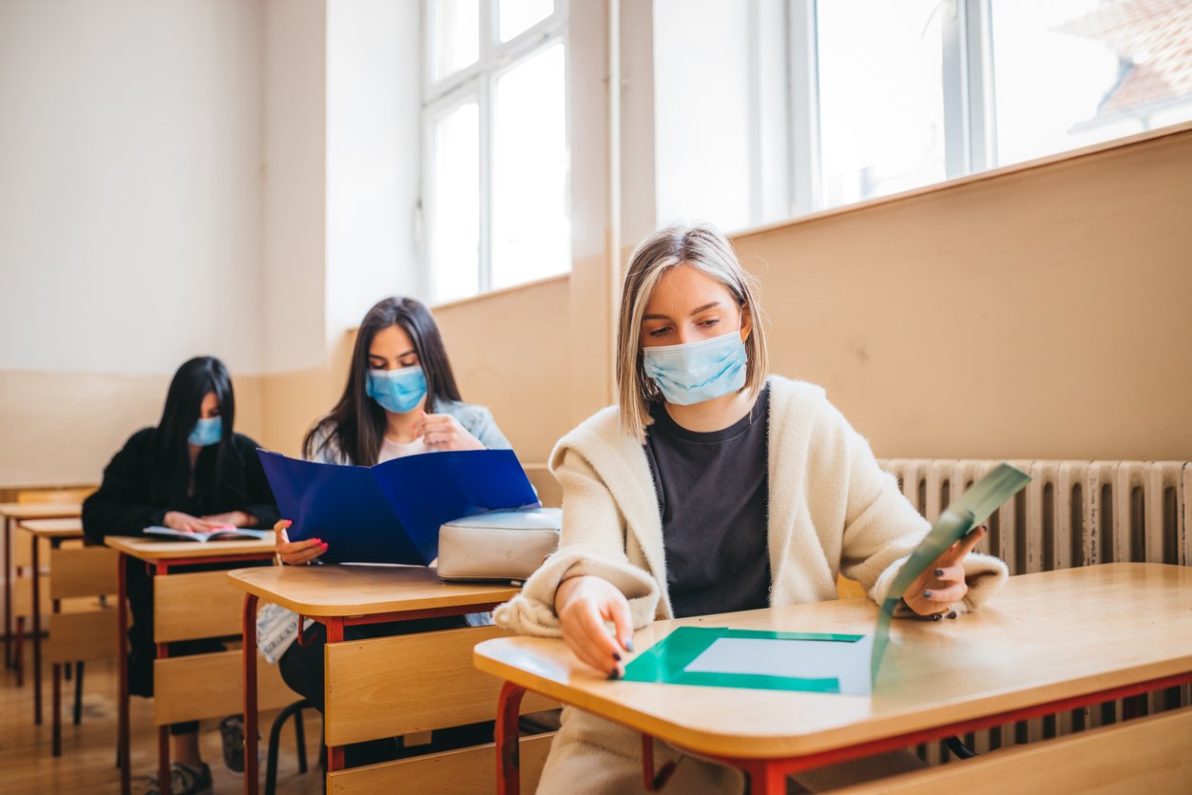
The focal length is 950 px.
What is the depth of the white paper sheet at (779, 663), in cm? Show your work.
Opposite edges: (686, 666), (869, 666)
Real size ~ 17.0 cm
Apparent size = 869 - 686 = 183 px
Distance from the camera = focal length * real size / apparent size = 950 * 17.0 / 183 = 88.3 cm
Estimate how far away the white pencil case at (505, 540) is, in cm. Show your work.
Opposite edges: (438, 543), (558, 543)
Real size ~ 20.2 cm
Apparent size = 558 - 438 = 120 px
Distance from the camera = focal length * real size / apparent size = 950 * 20.2 / 120 = 159.9 cm
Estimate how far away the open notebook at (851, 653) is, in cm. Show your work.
Opposite edges: (634, 681), (1030, 476)
Real size ~ 39.8 cm
Apparent size = sqrt((1030 - 634)**2 + (681 - 476)**2) = 446 px
Distance from the camera = focal length * real size / apparent size = 950 * 39.8 / 446 = 84.8 cm
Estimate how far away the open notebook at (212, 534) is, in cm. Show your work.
Opposite edges: (142, 533), (266, 536)
Real size ~ 32.3 cm
Apparent size = sqrt((266 - 142)**2 + (536 - 533)**2) = 124 px
Distance from the camera = focal length * real size / apparent size = 950 * 32.3 / 124 = 247.5 cm
